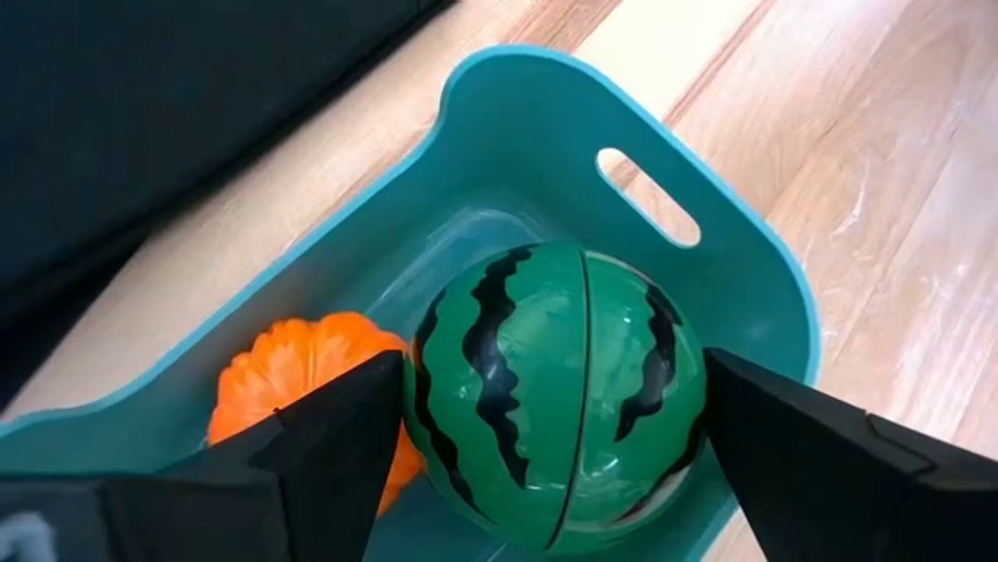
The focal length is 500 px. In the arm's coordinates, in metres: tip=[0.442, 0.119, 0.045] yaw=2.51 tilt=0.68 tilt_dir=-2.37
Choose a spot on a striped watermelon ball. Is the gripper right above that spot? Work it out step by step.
Striped watermelon ball: pixel (555, 380)
Going straight down, the gripper lands at: (550, 368)
Error right in the image ≈ -0.005 m
Error up in the image ≈ -0.005 m
Image right, in the arm's axes = (cos(yaw), sin(yaw)) = (cos(2.51), sin(2.51)) = (-0.807, 0.590)
Image up, in the arm's axes = (-sin(yaw), cos(yaw)) = (-0.590, -0.807)
Move = error right × image right + error up × image up = -0.005 × (-0.807, 0.590) + (-0.005) × (-0.590, -0.807) = (0.007, 0.001) m
Target = tip + move = (0.442, 0.119) + (0.007, 0.001) = (0.449, 0.120) m
Distance to move = √(0.007² + 0.001²) = 0.007 m
Lined up (within 0.02 m)? 0.007 < 0.02, so yes
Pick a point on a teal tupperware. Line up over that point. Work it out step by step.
Teal tupperware: pixel (501, 186)
Going straight down, the gripper lands at: (550, 368)
Error right in the image ≈ -0.006 m
Error up in the image ≈ 0.061 m
Image right, in the arm's axes = (cos(yaw), sin(yaw)) = (cos(2.51), sin(2.51)) = (-0.807, 0.590)
Image up, in the arm's axes = (-sin(yaw), cos(yaw)) = (-0.590, -0.807)
Move = error right × image right + error up × image up = -0.006 × (-0.807, 0.590) + 0.061 × (-0.590, -0.807) = (-0.031, -0.053) m
Target = tip + move = (0.442, 0.119) + (-0.031, -0.053) = (0.411, 0.066) m
Distance to move = √((-0.031)² + (-0.053)²) = 0.061 m
Lined up before moving (within 0.02 m)? 0.061 ≥ 0.02, so no
